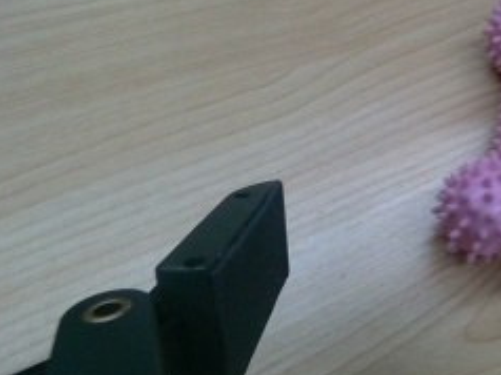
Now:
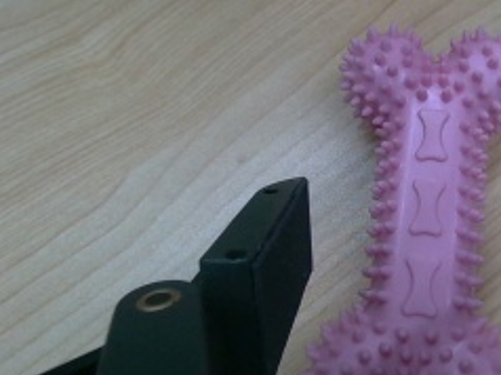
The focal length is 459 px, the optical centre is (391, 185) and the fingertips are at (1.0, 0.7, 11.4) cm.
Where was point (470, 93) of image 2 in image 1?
out of view
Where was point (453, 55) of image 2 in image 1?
out of view
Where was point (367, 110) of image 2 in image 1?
out of view
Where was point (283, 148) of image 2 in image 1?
[423, 75]
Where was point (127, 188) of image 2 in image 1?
[292, 77]
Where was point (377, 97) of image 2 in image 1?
out of view
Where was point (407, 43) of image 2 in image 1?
out of view
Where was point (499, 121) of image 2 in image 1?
out of view
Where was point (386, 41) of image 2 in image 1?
out of view
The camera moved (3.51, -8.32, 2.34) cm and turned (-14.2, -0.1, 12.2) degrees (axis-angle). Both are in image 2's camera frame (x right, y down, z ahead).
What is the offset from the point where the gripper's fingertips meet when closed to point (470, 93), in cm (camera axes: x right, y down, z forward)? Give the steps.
Match in image 1: out of view, so can't triangulate
Depth by eye ≈ 12.9 cm
Right of the camera = (x − centre x) × depth / focal length = (470 − 391) × 12.9 / 459 = 2.2 cm
Down from the camera = (y − centre y) × depth / focal length = (93 − 185) × 12.9 / 459 = -2.6 cm
Offset = (right, down, depth) − fingertips = (2.2, -2.6, 12.9) − (1.0, 0.7, 11.4) = (1.2, -3.3, 1.5) cm
Would the fingertips close on that exact spot? no
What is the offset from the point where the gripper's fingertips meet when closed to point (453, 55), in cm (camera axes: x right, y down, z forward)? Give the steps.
Match in image 1: out of view, so can't triangulate
Depth by eye ≈ 13.3 cm
Right of the camera = (x − centre x) × depth / focal length = (453 − 391) × 13.3 / 459 = 1.8 cm
Down from the camera = (y − centre y) × depth / focal length = (55 − 185) × 13.3 / 459 = -3.8 cm
Offset = (right, down, depth) − fingertips = (1.8, -3.8, 13.3) − (1.0, 0.7, 11.4) = (0.8, -4.5, 1.9) cm
Would the fingertips close on that exact spot? no
